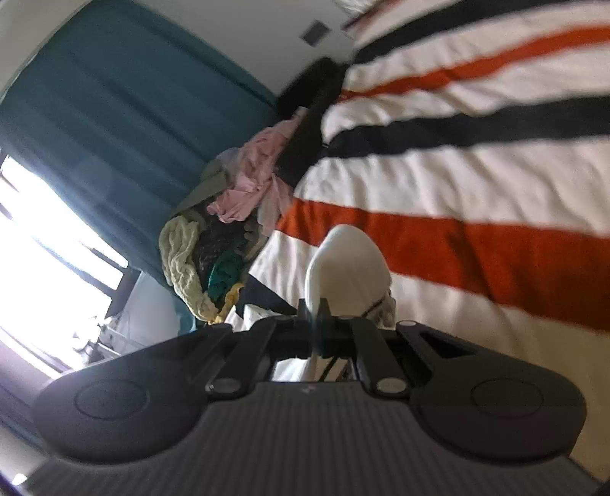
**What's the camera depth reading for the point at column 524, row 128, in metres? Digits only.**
0.226

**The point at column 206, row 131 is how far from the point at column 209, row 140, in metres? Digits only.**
0.058

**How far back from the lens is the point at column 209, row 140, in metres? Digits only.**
1.438

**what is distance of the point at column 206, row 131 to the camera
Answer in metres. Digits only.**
1.419

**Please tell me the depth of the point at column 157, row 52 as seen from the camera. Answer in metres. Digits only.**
1.173

